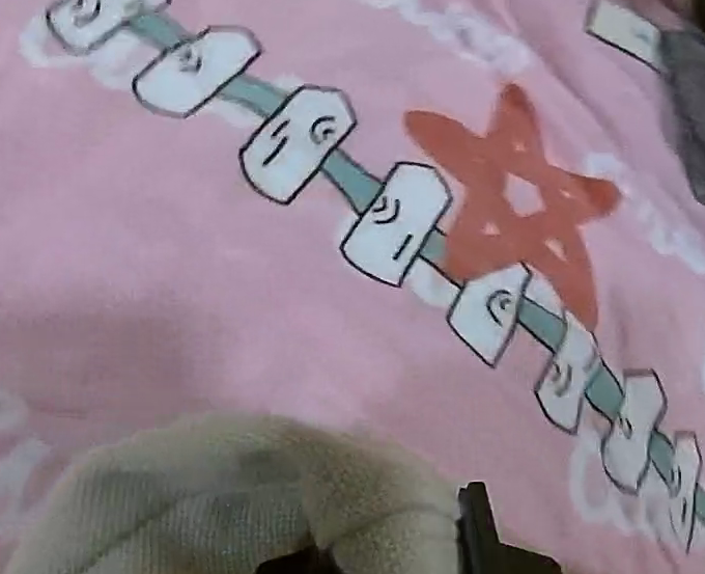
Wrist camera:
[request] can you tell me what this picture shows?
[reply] a pink cloth printed with a red star and a string of white tags on a green band, with a beige piece of fabric and dark gripper tips at the bottom.
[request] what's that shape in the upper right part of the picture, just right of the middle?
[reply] a red star printed on the fabric
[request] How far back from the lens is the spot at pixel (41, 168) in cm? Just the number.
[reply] 22.9
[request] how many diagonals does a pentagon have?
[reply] a pentagon has five diagonals.
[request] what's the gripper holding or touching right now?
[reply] looks like some beige ribbed fabric
